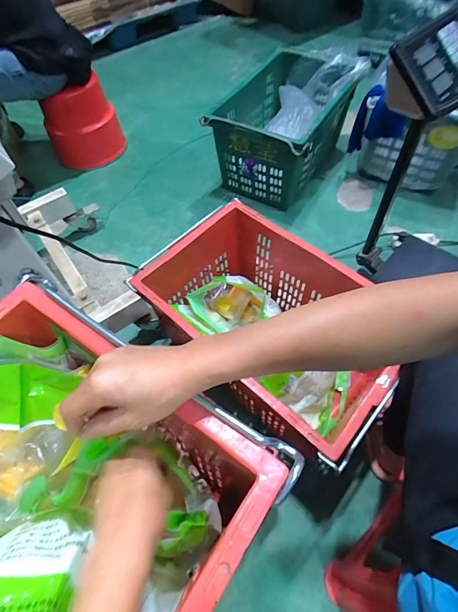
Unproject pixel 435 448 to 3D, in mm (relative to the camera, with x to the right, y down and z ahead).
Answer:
(256, 177, 427)

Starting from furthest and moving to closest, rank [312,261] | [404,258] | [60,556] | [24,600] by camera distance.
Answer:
[404,258] → [312,261] → [60,556] → [24,600]

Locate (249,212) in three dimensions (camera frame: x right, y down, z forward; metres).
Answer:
(0.052, -0.240, 0.888)

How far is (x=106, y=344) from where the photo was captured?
0.362m

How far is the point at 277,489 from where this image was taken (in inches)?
11.09

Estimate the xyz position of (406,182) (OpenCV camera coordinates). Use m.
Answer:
(0.661, -0.459, 1.282)

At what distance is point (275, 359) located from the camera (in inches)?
11.14

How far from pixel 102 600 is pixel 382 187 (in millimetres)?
1464

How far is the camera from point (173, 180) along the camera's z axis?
4.530ft

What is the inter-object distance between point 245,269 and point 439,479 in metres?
0.753

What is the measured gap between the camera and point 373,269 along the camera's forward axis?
1.077m

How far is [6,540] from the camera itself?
0.323m

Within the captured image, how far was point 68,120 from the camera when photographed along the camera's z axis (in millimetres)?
1335

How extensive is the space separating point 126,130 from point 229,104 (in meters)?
0.572

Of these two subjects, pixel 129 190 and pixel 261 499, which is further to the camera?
pixel 129 190

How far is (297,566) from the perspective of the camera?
73.3 cm

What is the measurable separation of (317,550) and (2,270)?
887mm

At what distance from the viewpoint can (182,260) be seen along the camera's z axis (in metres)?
1.035

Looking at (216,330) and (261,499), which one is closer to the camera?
(261,499)

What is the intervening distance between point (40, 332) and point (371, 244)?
941 millimetres

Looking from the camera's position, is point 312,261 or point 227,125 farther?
point 227,125

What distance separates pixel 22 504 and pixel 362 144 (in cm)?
142.5

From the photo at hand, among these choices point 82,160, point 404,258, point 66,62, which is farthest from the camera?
point 82,160
